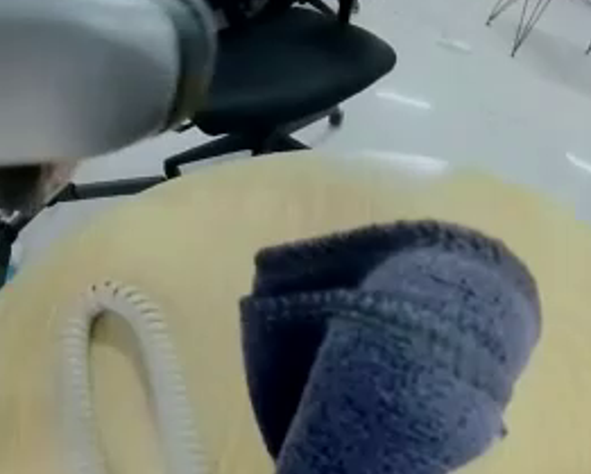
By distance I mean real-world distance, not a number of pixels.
Q1. Can you estimate how far the point at (560, 282) is from the point at (390, 205)? Reply in plain English.
A1. My estimate is 10.7cm.

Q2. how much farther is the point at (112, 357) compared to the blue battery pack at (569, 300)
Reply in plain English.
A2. I can't answer that: there isn't a blue battery pack in the photo.

Q3. Where in the image can you see the blue cloth?
A3. (377, 393)

